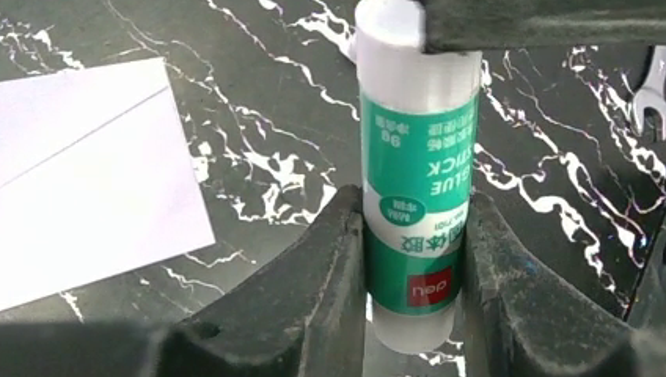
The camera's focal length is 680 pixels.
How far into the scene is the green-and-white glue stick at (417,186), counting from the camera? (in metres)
0.110
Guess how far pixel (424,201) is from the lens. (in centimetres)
11.2
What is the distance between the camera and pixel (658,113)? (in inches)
22.4
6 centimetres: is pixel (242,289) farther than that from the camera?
yes
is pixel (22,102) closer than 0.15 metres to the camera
no
